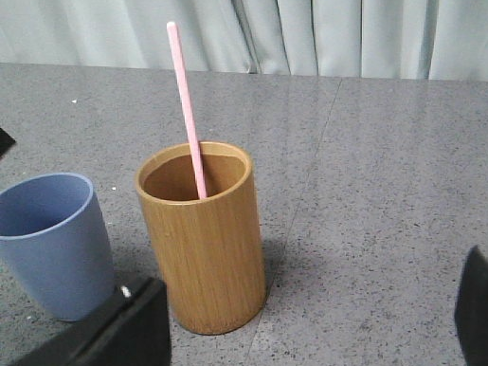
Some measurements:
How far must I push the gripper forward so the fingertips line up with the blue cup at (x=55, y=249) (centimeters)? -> Roughly 19.3 cm.
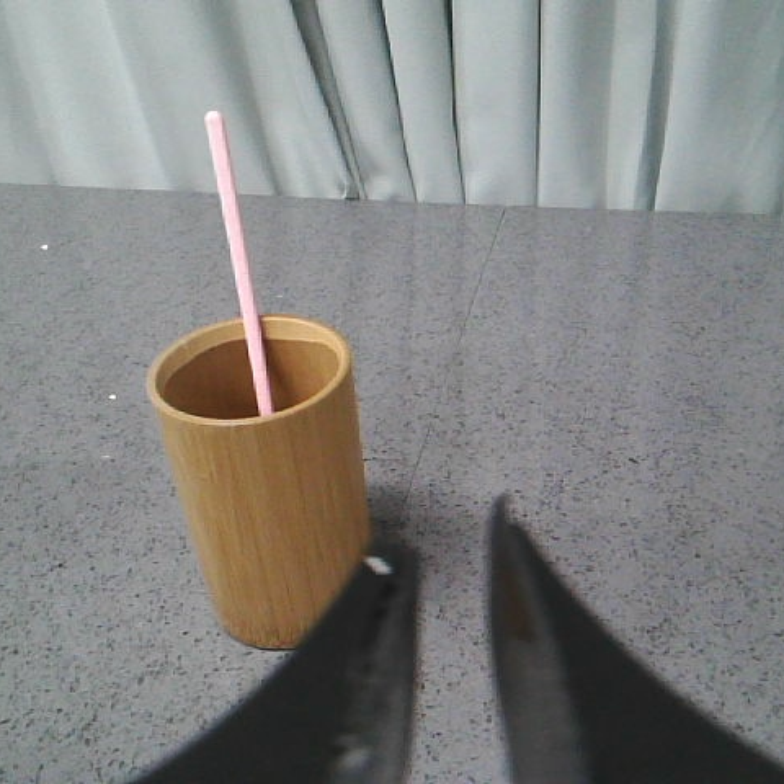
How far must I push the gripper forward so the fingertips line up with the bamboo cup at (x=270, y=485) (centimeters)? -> Roughly 18.1 cm.
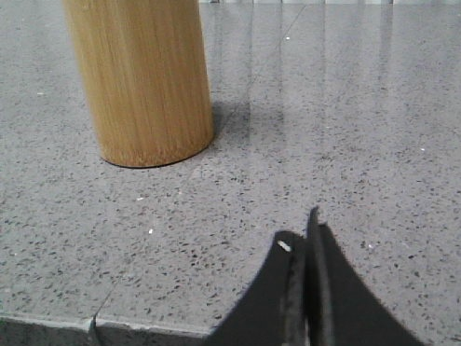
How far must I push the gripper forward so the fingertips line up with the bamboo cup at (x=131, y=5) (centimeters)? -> Roughly 16.8 cm.
